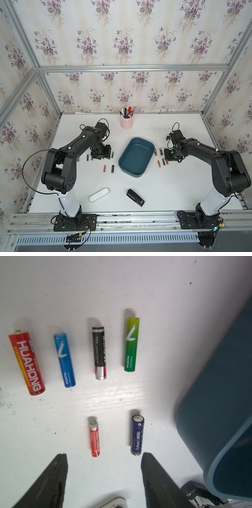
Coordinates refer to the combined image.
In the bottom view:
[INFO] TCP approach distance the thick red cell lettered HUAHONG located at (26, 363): 4 centimeters
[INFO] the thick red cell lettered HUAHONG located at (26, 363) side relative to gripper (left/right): Left
